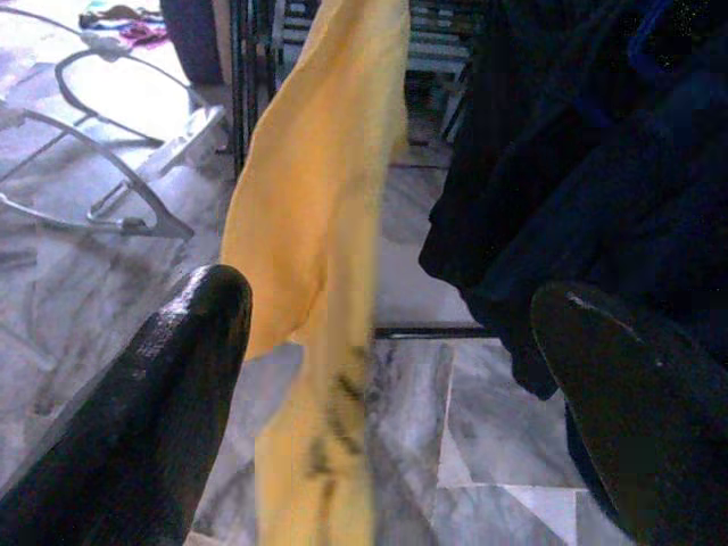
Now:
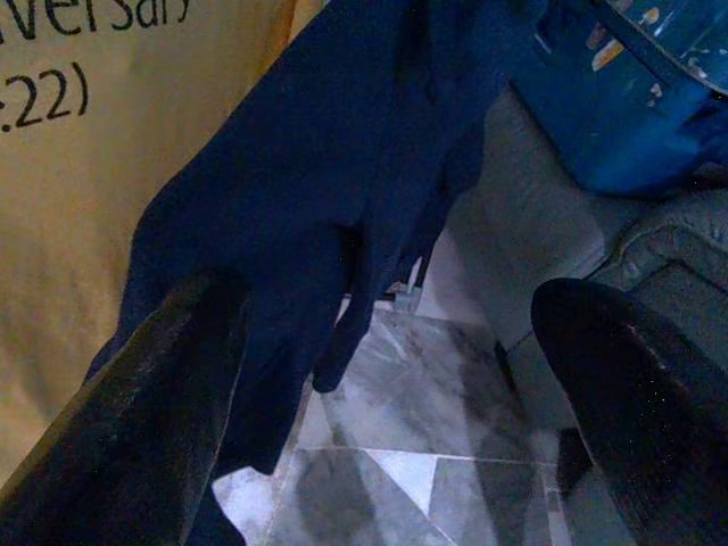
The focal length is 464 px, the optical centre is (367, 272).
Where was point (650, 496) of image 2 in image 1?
on the gripper
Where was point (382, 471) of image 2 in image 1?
[509, 500]
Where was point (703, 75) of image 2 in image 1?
out of view
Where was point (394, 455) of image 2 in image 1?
[518, 484]
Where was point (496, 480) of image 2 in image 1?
hidden
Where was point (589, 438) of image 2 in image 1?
on the gripper
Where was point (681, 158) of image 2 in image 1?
out of view
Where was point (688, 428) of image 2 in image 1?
on the gripper
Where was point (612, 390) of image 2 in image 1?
on the gripper
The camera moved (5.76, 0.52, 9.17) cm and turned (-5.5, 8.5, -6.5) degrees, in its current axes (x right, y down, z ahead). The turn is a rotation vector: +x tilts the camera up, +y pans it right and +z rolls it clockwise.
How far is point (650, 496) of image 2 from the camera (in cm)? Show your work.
Match in image 1: it moves with the camera, so can't triangulate
Depth by eye ≈ 6.6 cm
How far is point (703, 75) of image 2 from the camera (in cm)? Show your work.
Match in image 1: out of view, so can't triangulate
Depth by eye ≈ 52.1 cm
